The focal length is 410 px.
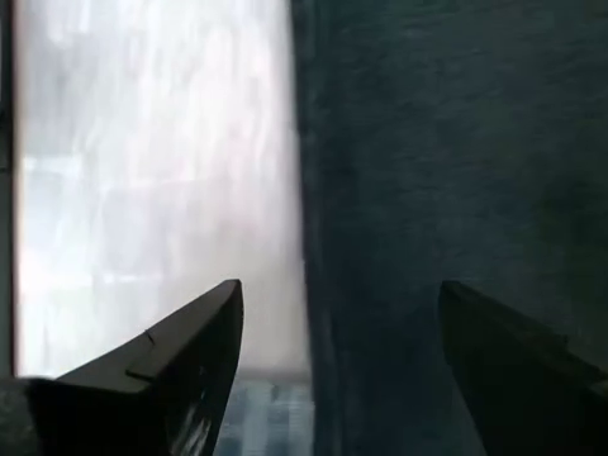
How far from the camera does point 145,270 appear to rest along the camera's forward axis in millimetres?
163

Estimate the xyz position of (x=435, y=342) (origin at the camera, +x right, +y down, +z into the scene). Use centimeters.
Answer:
(4.4, 3.9, 13.8)

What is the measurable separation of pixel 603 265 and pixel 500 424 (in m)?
0.09

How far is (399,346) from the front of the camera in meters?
0.14

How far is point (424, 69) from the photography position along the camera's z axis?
0.15 meters

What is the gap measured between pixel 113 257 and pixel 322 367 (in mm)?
94

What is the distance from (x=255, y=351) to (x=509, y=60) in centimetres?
14.0

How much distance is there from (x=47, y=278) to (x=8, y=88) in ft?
0.27

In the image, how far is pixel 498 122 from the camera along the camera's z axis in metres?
0.14

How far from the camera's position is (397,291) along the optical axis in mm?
142

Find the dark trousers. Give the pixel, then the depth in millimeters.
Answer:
(503, 166), 141 millimeters

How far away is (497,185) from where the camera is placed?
5.55 inches

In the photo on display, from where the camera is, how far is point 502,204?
0.14 meters

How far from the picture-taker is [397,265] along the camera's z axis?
14.3cm

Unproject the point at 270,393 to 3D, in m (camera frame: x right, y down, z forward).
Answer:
(-0.012, 0.058, 0.143)
